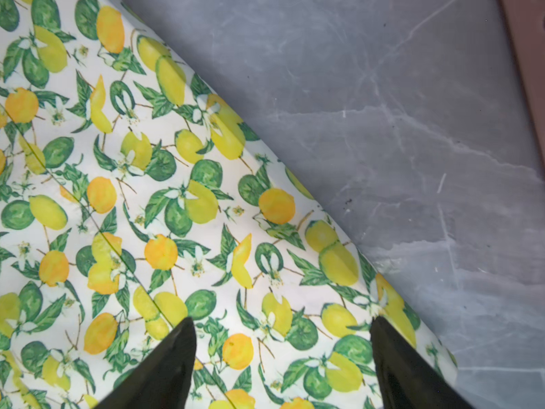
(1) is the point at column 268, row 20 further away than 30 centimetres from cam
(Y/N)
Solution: N
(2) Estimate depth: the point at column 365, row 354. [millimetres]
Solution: 137 millimetres
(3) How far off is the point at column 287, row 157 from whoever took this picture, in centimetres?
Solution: 14.5 centimetres
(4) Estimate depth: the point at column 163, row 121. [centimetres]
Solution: 14.9 centimetres
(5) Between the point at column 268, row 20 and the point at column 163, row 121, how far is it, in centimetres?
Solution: 8.8 centimetres
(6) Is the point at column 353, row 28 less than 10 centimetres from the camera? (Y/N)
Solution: N
